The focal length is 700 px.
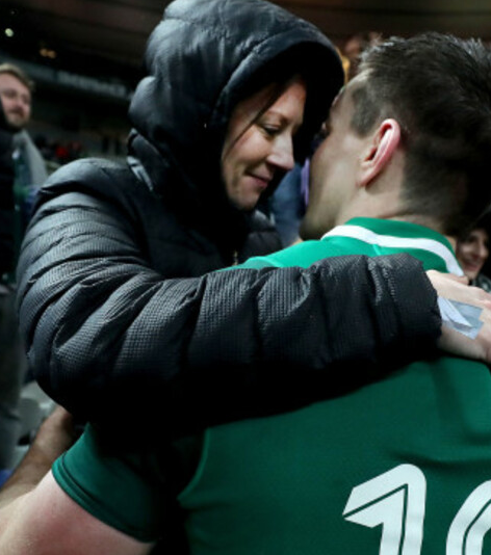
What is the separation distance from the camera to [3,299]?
2.31m

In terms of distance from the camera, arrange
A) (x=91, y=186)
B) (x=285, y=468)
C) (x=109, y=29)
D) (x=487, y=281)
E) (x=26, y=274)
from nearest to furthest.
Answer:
(x=285, y=468), (x=26, y=274), (x=91, y=186), (x=487, y=281), (x=109, y=29)

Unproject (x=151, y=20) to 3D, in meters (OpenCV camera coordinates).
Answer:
(-1.62, -4.43, 12.45)

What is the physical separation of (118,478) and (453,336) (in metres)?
0.35

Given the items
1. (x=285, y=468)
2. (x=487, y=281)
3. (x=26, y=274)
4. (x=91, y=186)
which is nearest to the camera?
(x=285, y=468)

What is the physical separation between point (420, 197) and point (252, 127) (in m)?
0.42

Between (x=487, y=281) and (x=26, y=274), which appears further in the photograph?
(x=487, y=281)

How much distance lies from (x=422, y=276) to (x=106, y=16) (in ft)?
42.8

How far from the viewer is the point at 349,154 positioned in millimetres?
935

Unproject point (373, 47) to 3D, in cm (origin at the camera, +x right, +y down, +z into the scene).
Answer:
(18, -32, 101)

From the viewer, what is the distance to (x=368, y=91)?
0.95 meters

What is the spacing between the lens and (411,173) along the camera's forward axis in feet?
2.87

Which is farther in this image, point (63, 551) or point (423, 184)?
point (423, 184)

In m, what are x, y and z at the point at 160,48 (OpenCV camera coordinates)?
(-0.14, -0.37, 1.17)

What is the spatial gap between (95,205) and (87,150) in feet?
52.4

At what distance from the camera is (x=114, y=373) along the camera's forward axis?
2.04ft

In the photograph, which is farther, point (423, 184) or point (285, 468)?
point (423, 184)

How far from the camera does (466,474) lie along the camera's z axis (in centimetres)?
67

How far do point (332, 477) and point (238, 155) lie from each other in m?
0.69

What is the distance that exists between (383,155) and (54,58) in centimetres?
1465

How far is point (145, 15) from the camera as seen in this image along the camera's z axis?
40.8 ft

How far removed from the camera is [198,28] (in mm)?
1141

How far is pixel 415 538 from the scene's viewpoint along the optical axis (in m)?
0.66
